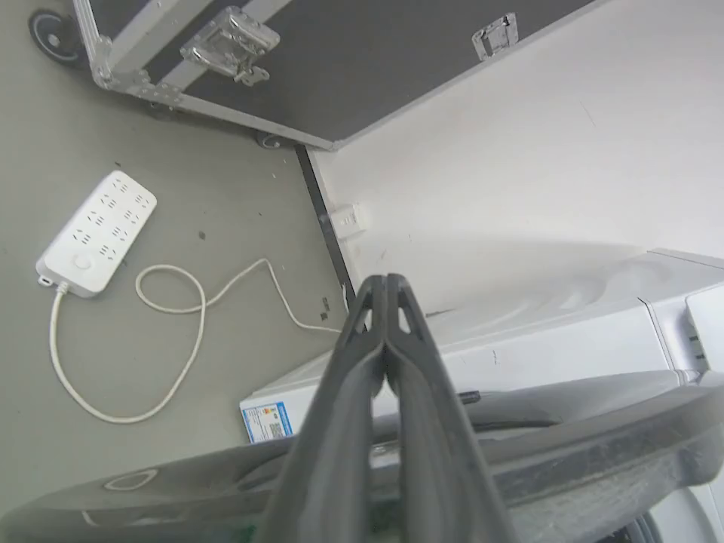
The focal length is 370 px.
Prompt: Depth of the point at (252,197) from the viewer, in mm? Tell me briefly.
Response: It's roughly 1019 mm from the lens.

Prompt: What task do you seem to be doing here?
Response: The task isn't clear, but your closed gripper is held over a grey rim beside white appliances.

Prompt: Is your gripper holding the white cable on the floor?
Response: No, it isn't.

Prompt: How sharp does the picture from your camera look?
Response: It looks somewhat soft and hazy, especially around the gripper in the foreground.

